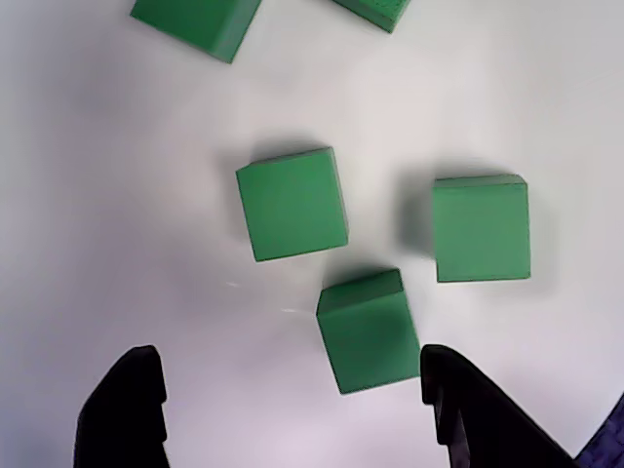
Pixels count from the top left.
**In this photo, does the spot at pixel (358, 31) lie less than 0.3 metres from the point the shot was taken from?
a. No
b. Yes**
b.

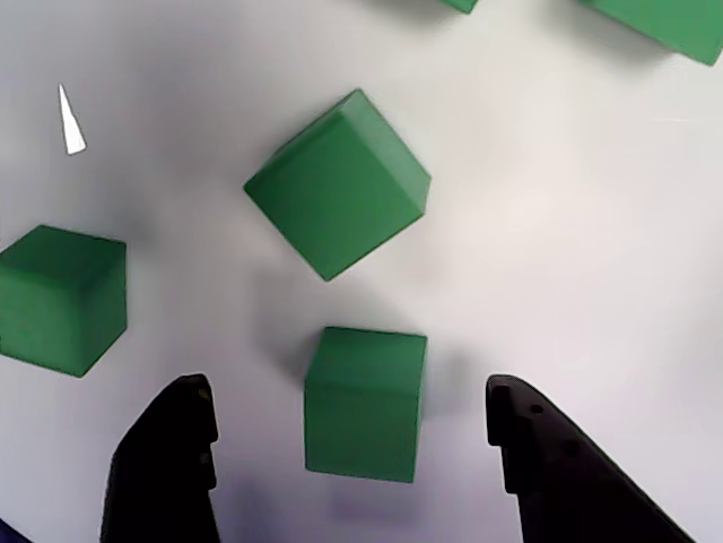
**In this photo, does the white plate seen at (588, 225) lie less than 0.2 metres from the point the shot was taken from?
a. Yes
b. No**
a.

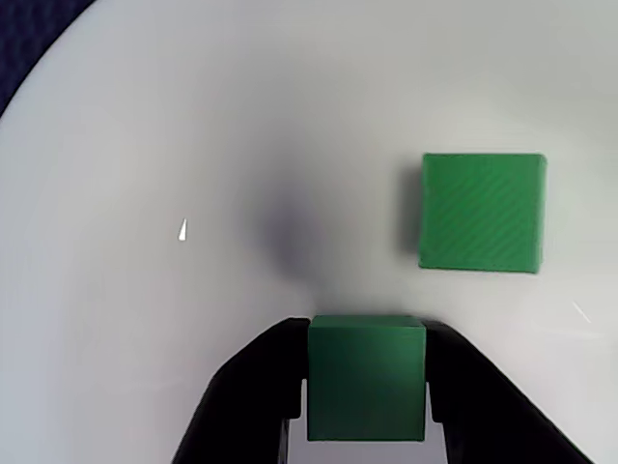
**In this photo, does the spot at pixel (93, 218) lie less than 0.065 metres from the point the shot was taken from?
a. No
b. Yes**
a.

